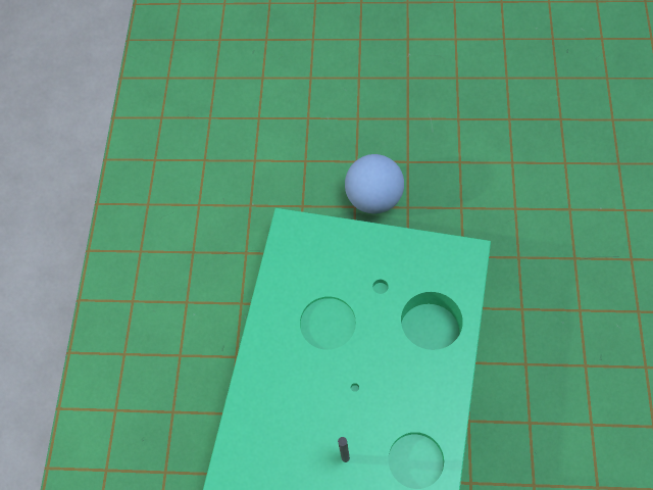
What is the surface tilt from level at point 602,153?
0°
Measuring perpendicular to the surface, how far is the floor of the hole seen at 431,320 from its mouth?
2 cm
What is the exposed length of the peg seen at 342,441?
5 cm
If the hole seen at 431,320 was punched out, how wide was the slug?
4 cm
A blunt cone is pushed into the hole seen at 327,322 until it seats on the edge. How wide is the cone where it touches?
3 cm
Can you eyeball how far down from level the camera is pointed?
65°
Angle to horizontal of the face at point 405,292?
0°
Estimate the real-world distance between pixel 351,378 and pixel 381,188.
13 cm
